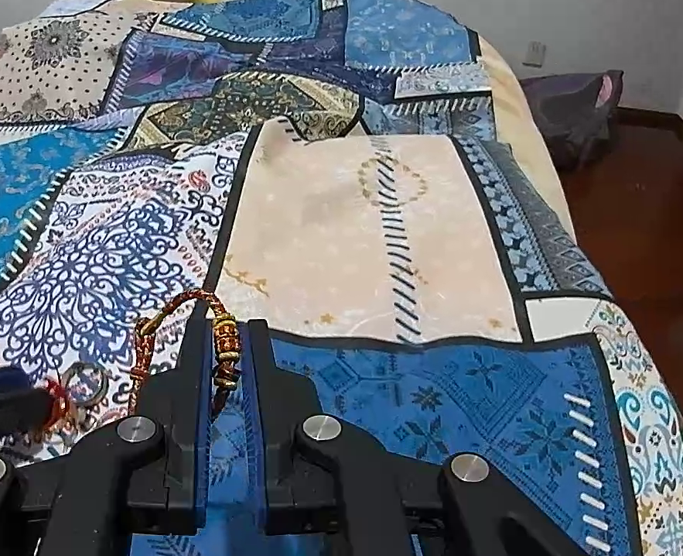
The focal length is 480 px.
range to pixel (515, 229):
30.3 cm
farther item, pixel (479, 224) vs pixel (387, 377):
pixel (479, 224)
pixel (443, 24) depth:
66.1 cm
